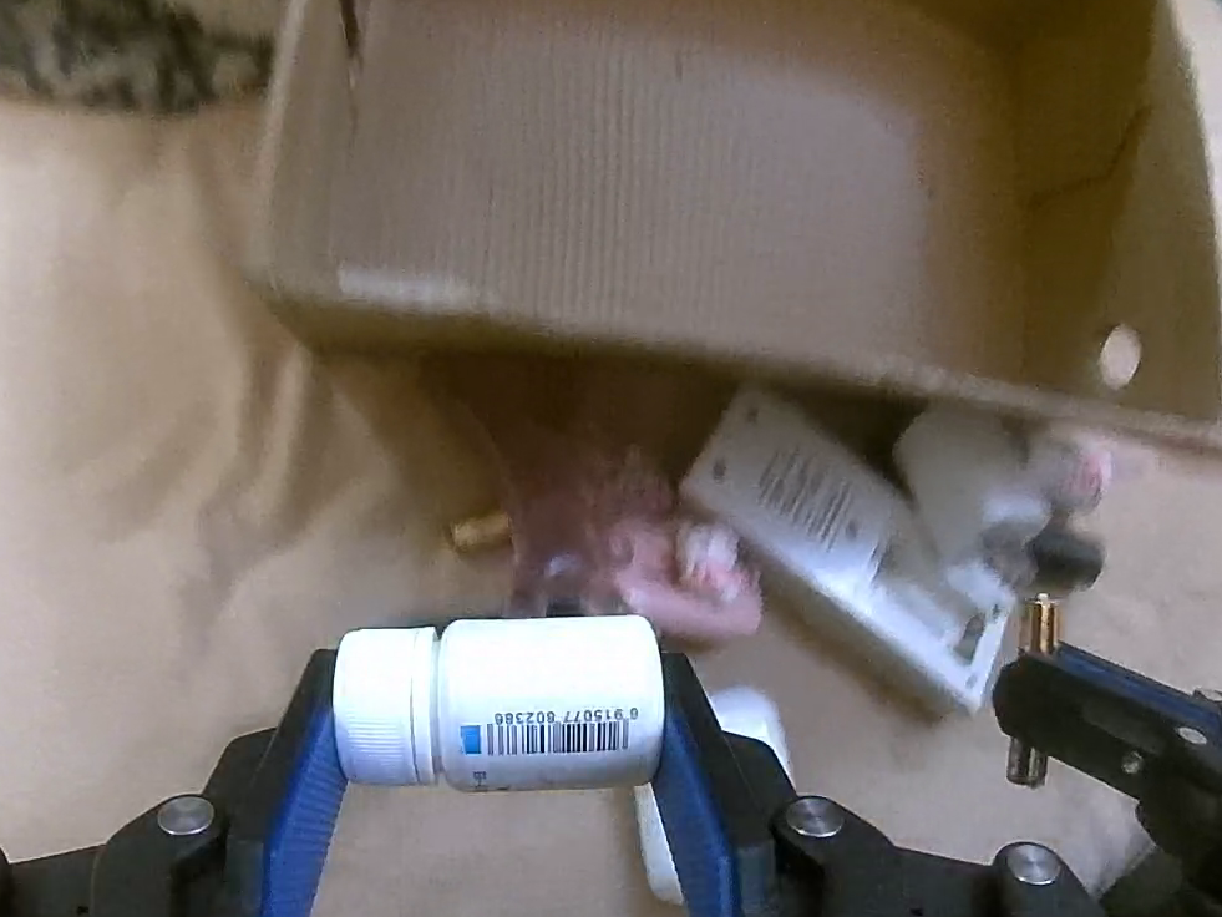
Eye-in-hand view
Question: Looking at this picture, how long is the white bottle at column 490, row 702? In cm, please. Answer in a sentence.
Answer: It measures roughly 4.4 cm.

Question: Estimate the white bottle at column 490, row 702's real width, not how big it looks in the image. In cm, please. Tell me briefly.
Answer: The white bottle at column 490, row 702: about 2.3 cm.

